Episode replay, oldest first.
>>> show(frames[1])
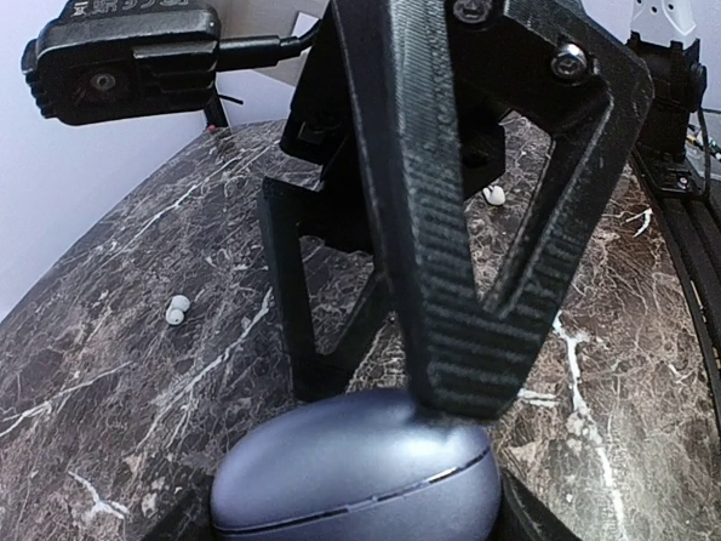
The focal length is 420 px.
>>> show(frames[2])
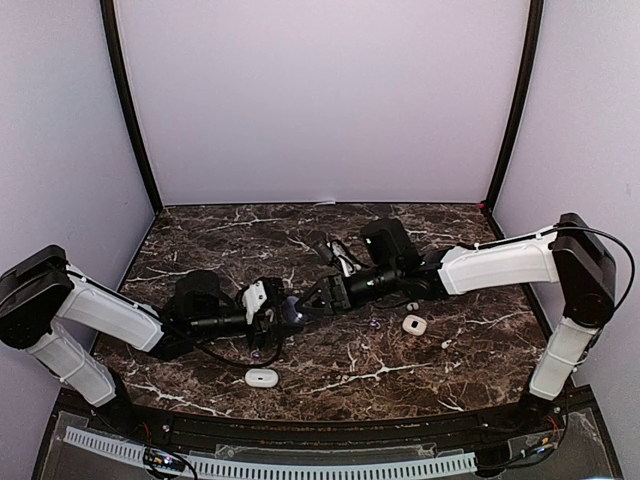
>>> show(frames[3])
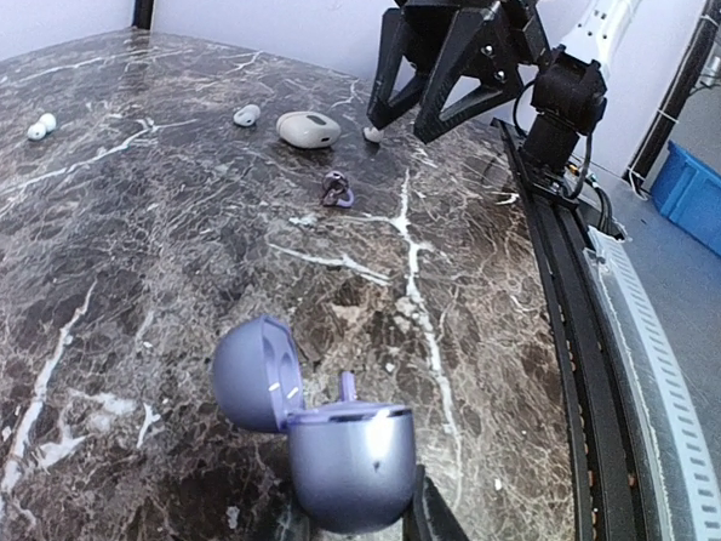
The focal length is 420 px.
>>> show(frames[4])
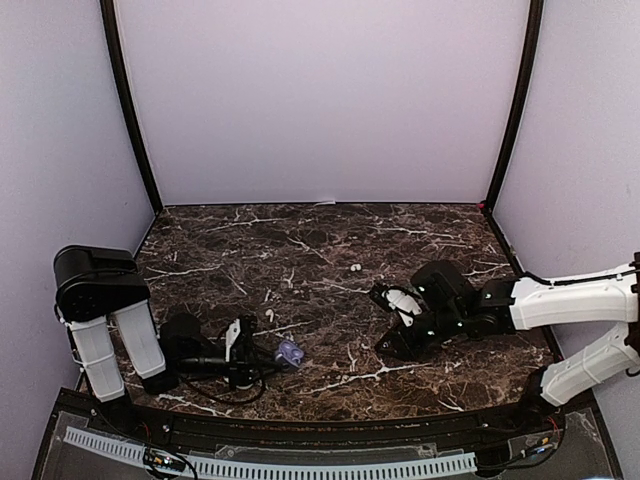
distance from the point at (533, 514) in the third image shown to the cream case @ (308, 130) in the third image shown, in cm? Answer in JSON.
{"answer_cm": 30.7}
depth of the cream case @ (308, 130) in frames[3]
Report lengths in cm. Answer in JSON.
{"answer_cm": 32.7}
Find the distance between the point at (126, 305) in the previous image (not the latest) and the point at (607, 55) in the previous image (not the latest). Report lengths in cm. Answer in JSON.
{"answer_cm": 51.6}
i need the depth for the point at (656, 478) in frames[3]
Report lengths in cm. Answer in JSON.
{"answer_cm": 16.3}
